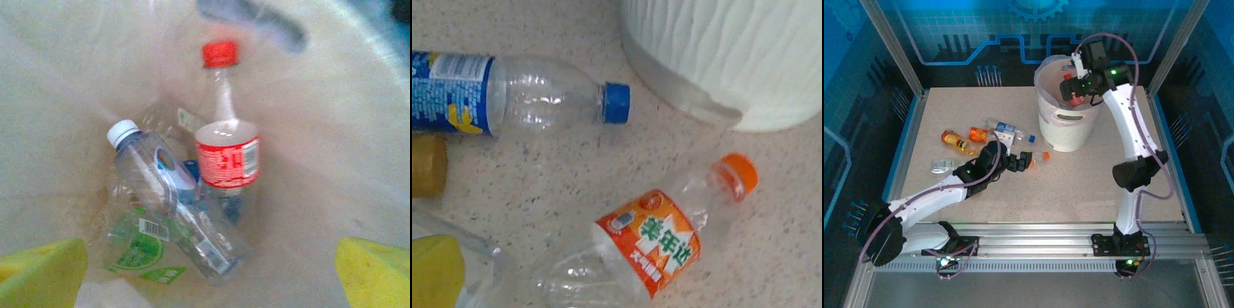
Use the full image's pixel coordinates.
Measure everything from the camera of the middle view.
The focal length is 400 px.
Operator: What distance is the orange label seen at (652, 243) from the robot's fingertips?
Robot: It's 0.126 m.
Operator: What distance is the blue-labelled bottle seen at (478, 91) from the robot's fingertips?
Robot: It's 0.202 m.
